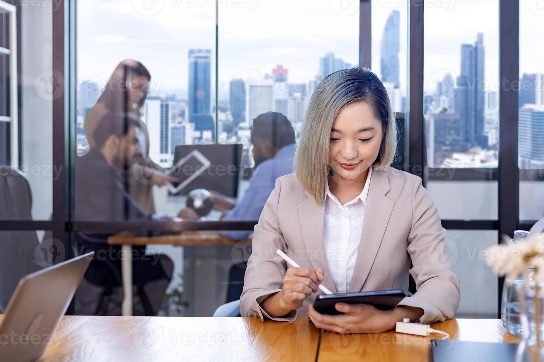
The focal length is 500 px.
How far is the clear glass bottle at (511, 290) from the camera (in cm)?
126.8
